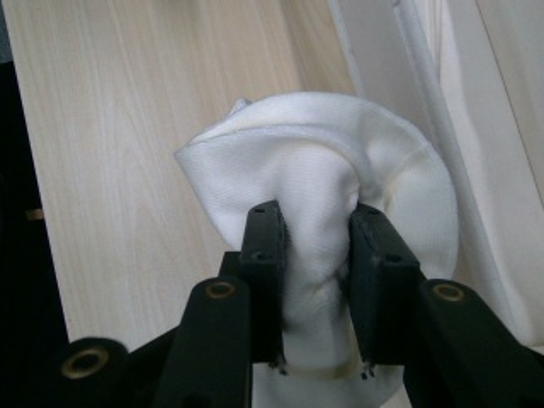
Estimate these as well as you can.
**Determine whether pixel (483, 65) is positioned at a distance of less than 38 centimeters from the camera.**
Yes

